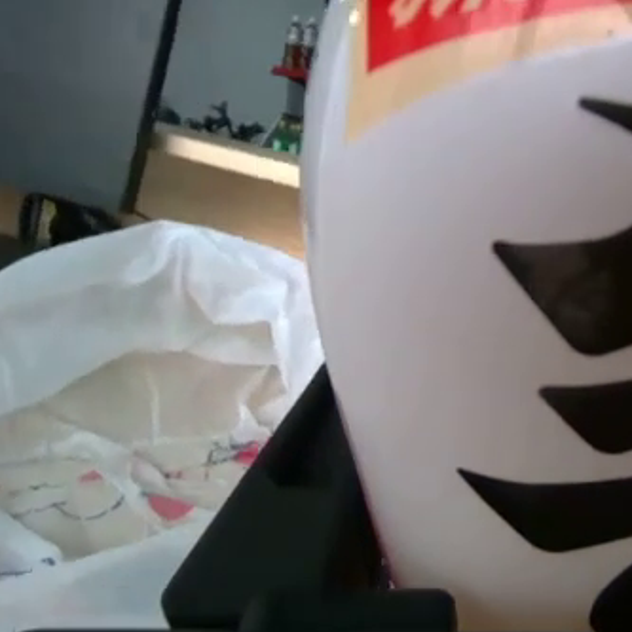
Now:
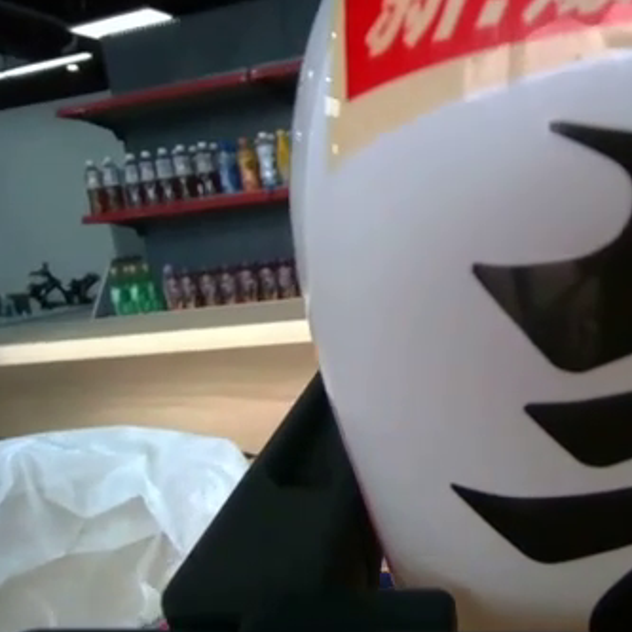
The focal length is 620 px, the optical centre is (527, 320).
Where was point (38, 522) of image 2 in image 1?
[173, 310]
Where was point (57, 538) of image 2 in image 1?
[184, 331]
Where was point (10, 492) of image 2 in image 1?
[160, 272]
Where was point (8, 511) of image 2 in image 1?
[152, 289]
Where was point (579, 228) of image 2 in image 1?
moved
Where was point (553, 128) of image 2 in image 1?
moved
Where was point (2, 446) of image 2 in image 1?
[169, 227]
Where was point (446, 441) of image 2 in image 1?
moved
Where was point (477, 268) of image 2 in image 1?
moved
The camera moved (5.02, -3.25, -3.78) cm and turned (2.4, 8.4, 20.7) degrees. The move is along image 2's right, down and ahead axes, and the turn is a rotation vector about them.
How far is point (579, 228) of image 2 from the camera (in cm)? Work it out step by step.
In image 1: it moved, so can't triangulate
Estimated depth ≈ 5.2 cm
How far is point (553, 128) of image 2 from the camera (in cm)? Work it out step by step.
In image 1: it moved, so can't triangulate
Estimated depth ≈ 5.0 cm
